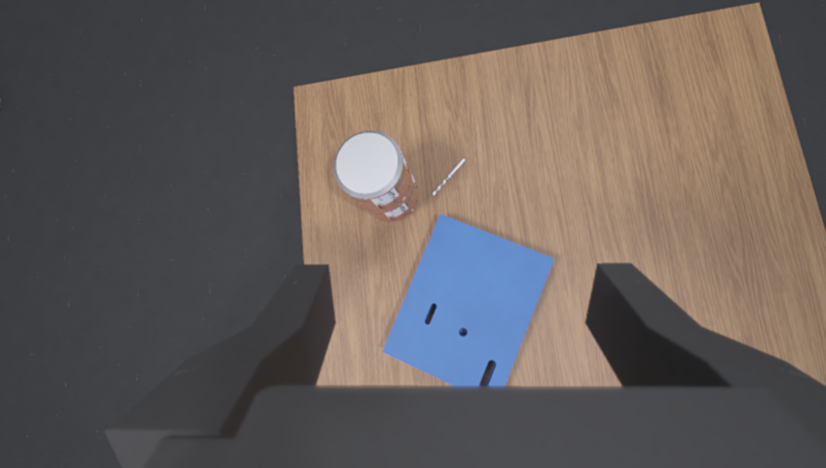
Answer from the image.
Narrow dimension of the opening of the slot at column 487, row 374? 9 mm
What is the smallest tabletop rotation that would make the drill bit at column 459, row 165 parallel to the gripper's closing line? 48°
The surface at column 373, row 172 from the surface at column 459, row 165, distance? 147 mm
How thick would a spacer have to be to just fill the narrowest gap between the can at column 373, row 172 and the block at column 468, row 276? 34 mm
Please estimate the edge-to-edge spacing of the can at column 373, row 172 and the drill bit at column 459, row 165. 16 mm
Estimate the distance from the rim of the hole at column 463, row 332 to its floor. 15 mm
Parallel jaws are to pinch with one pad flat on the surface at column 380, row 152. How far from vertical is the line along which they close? 0°
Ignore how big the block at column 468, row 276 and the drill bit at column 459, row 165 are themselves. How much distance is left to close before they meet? 28 mm
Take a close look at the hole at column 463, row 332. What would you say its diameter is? 9 mm
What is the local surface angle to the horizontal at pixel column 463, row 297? 0°
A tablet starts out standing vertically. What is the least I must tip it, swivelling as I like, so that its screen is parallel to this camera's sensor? 78°
